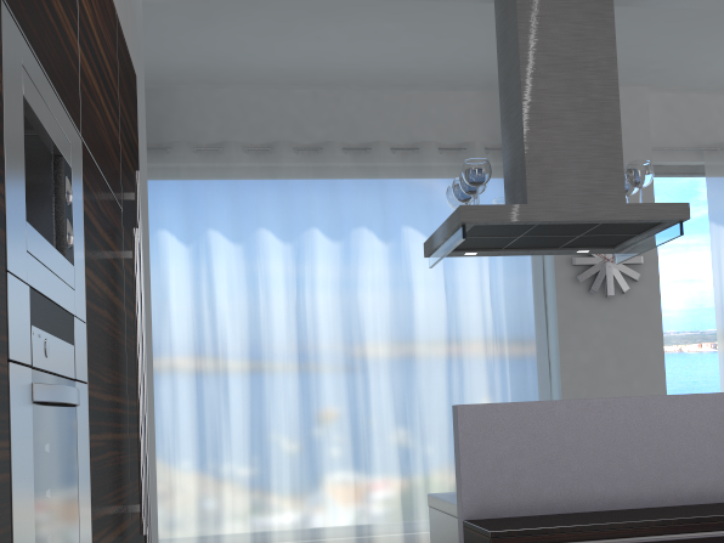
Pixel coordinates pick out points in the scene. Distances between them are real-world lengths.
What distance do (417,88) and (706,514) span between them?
430cm

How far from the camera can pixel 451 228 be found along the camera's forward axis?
14.8 ft

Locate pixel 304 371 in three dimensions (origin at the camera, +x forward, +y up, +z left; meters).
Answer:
(7.03, -0.65, 0.37)

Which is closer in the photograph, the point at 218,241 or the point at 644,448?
the point at 644,448

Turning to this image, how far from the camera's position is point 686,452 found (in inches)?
166

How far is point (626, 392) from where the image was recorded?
23.5 ft

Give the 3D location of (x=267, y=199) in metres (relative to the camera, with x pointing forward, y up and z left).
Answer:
(7.20, 0.47, 0.61)

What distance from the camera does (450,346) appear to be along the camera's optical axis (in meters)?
7.15

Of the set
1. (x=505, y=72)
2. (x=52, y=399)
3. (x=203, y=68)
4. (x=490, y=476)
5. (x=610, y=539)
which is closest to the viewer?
(x=52, y=399)

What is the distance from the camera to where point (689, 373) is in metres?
7.53

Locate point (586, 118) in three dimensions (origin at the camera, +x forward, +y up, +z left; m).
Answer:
(4.44, 0.63, -0.93)

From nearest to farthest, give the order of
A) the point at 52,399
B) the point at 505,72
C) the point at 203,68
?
the point at 52,399 → the point at 505,72 → the point at 203,68

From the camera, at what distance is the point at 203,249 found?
23.3 ft

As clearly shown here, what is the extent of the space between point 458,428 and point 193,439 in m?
3.12

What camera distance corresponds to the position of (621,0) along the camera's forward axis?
516 centimetres

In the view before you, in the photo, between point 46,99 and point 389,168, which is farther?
point 389,168

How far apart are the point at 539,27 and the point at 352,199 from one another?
9.69ft

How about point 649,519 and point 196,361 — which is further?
point 196,361

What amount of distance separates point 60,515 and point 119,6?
2.54m

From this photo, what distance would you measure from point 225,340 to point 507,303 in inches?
74.7

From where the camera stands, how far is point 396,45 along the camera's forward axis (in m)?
6.59

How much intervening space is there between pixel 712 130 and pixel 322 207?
9.45 ft

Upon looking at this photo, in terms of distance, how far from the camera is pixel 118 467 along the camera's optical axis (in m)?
2.86
